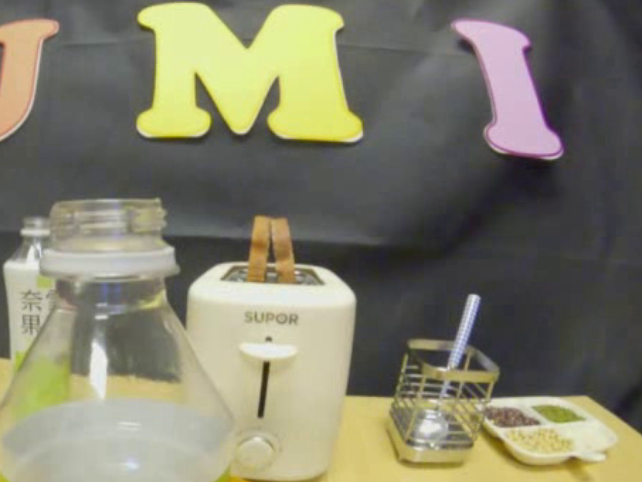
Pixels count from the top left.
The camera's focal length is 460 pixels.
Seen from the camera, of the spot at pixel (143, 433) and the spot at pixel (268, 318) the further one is the spot at pixel (268, 318).
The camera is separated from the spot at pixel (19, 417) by 0.079 meters.
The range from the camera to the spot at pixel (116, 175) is 0.574 meters.
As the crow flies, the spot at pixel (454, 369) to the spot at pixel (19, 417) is 0.383 meters.
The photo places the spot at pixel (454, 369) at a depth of 0.398 meters.
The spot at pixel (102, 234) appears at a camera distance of 0.096 meters.
